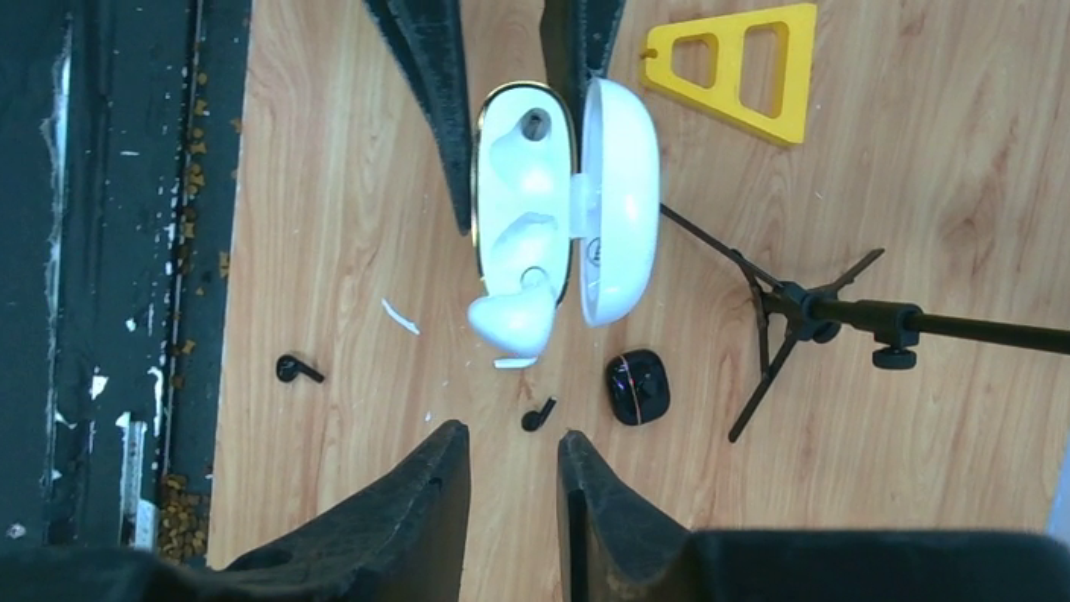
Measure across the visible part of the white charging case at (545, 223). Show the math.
Real size: about 4.2 cm
Endpoints: (472, 221), (656, 226)
Size in pixels = sqrt((656 - 472)^2 + (226 - 221)^2) = 184 px
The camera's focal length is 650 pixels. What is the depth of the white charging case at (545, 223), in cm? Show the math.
Distance from the camera = focal length * real size / size in pixels = 650 * 4.2 / 184 = 14.8 cm
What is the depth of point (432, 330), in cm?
45.1
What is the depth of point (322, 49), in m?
0.410
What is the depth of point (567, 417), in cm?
48.0
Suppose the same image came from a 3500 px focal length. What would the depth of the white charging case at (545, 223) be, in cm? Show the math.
Distance from the camera = focal length * real size / size in pixels = 3500 * 4.2 / 184 = 79.9 cm
